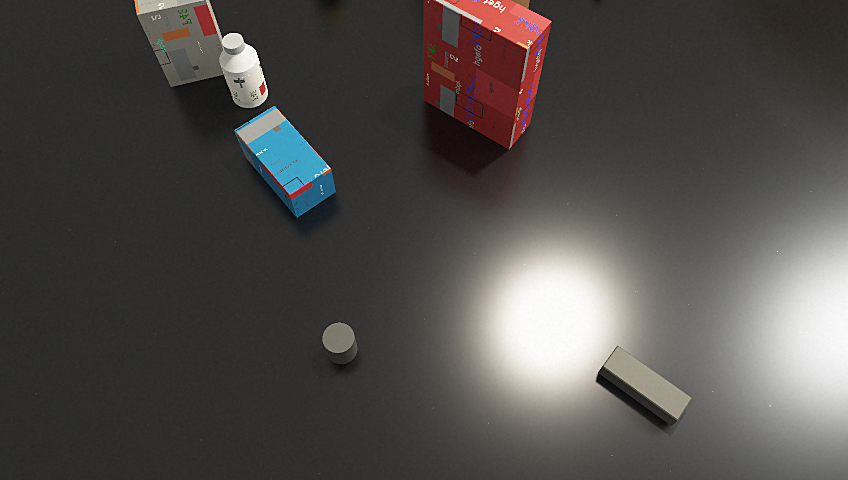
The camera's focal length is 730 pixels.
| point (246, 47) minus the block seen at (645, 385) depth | 6.2 inches. |
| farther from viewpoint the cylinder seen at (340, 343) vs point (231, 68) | Point (231, 68). |
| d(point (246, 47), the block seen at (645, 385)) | 28.3 inches. |
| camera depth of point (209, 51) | 43.7 inches. |
